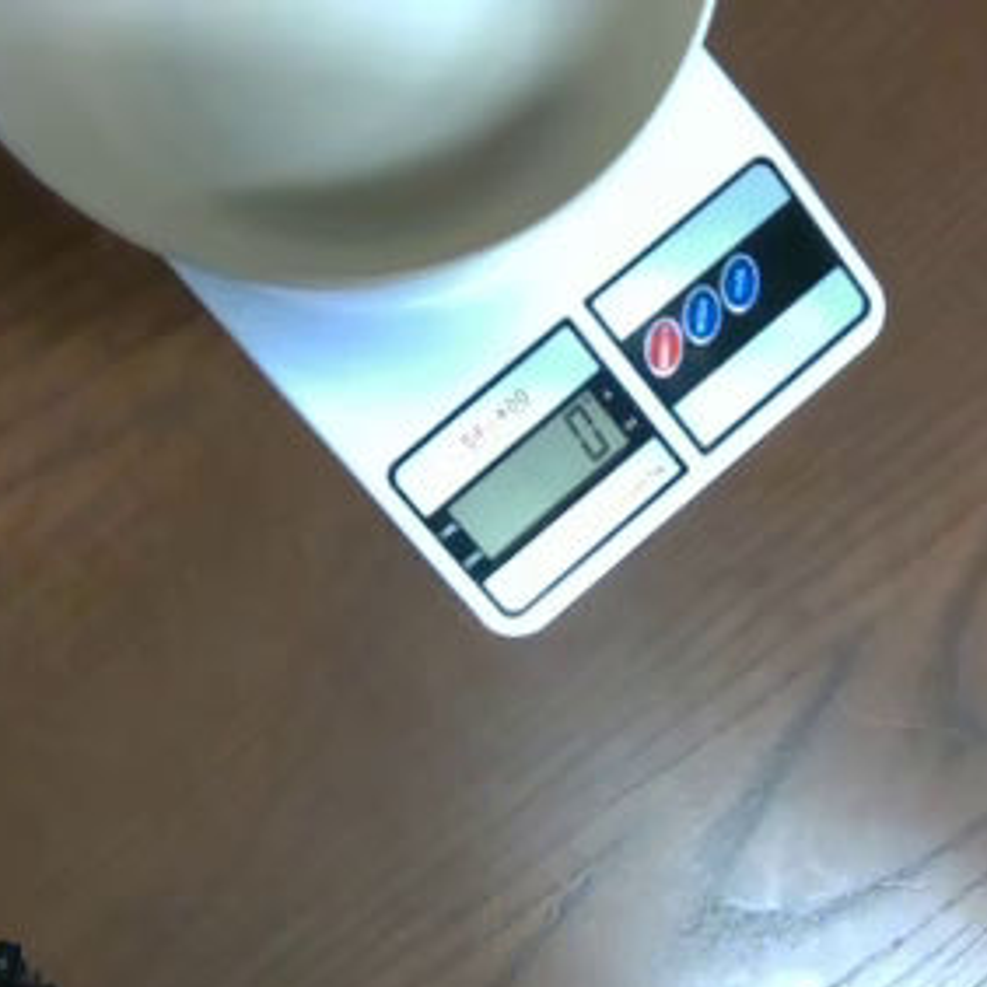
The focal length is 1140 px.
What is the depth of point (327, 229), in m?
0.280
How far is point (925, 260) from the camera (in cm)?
34.8
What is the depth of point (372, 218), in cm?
28.3
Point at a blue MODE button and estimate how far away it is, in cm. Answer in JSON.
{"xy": [740, 278], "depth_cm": 32.4}
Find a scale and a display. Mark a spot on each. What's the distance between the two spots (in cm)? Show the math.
Scale: at (537, 386), depth ≈ 31.7 cm
Display: at (575, 442), depth ≈ 32.2 cm
Difference in the image plane ≈ 1.8 cm
Depth difference = 32.2 - 31.7 = 0.5 cm
Total distance = sqrt(difference in the image plane^2 + depth difference^2) = sqrt(1.8^2 + 0.5^2) = 1.9 cm
